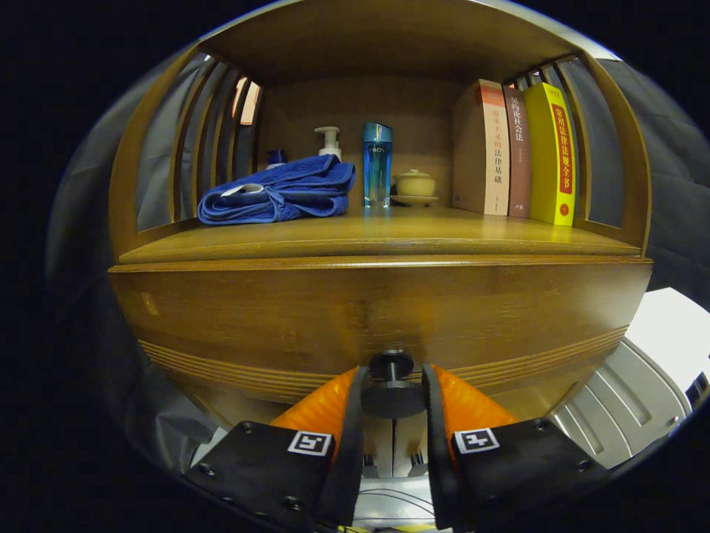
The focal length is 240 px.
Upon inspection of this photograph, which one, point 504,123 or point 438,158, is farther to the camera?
point 438,158

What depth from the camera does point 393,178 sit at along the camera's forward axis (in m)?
0.431

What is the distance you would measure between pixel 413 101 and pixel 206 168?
0.423m

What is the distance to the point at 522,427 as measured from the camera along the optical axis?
0.051 metres

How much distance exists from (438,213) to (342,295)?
0.687ft

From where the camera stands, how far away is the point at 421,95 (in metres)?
0.379

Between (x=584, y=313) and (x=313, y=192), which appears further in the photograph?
(x=313, y=192)

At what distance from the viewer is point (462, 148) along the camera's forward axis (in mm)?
362

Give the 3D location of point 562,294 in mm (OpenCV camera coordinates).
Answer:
(141, 21, 120)

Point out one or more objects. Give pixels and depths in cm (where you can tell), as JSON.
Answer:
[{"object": "pump bottle", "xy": [328, 141], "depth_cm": 40.7}, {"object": "drawer knob", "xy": [393, 385]}, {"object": "folded blue towel", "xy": [277, 193], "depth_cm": 22.4}]

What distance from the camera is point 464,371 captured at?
0.138 metres

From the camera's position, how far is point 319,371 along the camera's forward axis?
14.2 cm

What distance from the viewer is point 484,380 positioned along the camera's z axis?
13.5cm

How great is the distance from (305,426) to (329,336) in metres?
0.063

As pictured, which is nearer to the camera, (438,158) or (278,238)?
(278,238)

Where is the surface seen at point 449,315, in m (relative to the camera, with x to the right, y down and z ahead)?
(0.053, 0.032, 0.127)

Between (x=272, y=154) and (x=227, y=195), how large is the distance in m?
0.256

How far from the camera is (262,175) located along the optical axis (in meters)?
0.270
